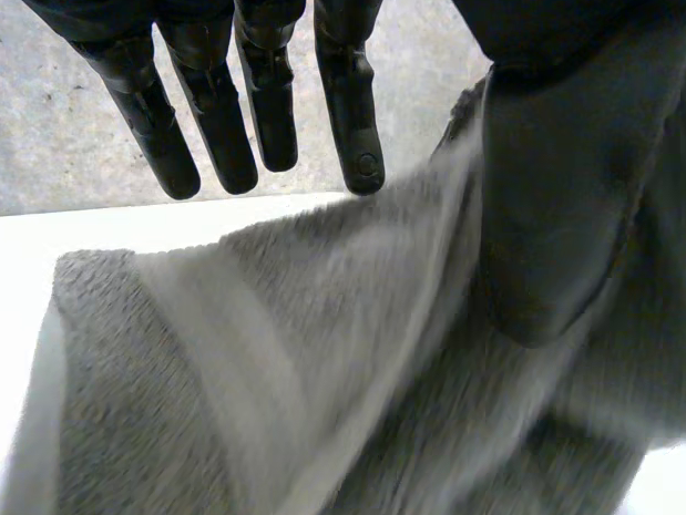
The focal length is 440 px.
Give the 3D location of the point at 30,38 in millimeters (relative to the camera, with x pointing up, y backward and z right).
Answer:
(271, -539, -386)

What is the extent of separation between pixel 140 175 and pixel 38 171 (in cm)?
13.4

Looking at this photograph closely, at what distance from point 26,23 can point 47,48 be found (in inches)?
1.18

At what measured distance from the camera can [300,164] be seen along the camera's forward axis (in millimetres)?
900

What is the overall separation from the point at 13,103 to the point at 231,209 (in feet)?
1.041

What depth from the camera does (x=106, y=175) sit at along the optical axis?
0.639 meters

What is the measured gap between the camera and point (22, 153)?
22.05 inches

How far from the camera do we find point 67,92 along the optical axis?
0.579 meters

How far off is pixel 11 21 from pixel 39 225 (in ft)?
0.802

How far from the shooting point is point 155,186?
69.4 cm

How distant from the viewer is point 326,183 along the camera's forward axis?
96.5cm

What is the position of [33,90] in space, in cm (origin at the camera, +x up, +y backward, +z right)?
(21.3, -55.3, -39.3)

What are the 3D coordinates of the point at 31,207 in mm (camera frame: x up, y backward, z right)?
(67, -579, -416)

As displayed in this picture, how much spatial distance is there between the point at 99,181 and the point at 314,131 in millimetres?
430

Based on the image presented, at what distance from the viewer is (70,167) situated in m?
0.602

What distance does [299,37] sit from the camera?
2.697 feet

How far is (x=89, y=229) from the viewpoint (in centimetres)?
54.3
